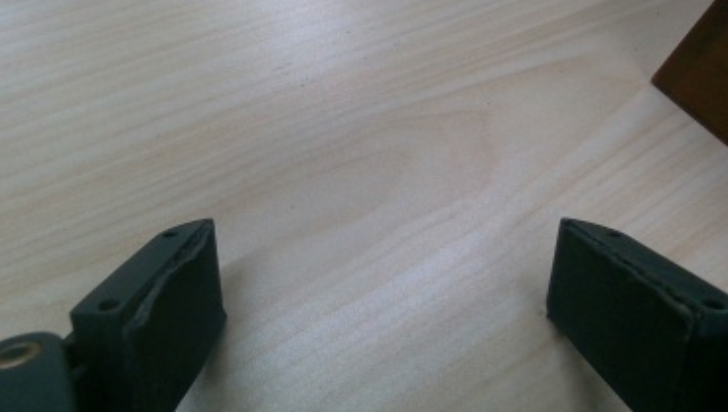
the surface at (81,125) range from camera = 0.129 m
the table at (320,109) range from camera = 0.136 m
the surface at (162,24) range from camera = 0.154 m
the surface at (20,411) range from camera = 0.047 m
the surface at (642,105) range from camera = 0.141 m
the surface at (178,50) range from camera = 0.147 m
